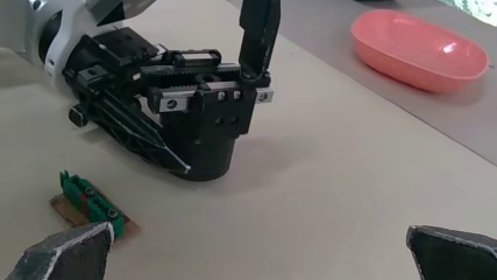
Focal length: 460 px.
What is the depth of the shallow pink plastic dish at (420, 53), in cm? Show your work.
True size ≈ 14.1 cm
Edges: (352, 28), (480, 76)
Apparent size = √((480 - 352)² + (76 - 28)²) = 137 px
Depth = focal length × true size / apparent size = 460 × 14.1 / 137 = 47.3 cm
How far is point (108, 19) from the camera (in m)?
0.284
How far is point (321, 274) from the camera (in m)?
0.257
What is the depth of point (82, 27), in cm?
28.2
